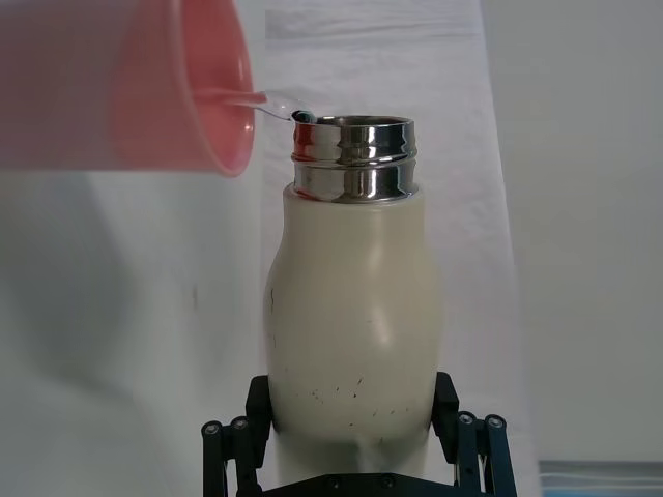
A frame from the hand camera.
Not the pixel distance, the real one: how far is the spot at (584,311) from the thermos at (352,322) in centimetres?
70.0 centimeters

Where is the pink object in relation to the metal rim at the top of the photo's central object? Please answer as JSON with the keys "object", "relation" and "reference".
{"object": "pink object", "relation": "next to, on the left", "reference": "metal rim"}

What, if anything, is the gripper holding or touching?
The gripper is holding a cream-coloured bottle with a shiny metal neck.

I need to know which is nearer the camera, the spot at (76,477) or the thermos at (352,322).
The thermos at (352,322)

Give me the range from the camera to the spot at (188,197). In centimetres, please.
29.6 centimeters

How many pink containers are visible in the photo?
There is one pink container visible.

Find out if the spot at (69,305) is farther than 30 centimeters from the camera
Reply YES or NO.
NO

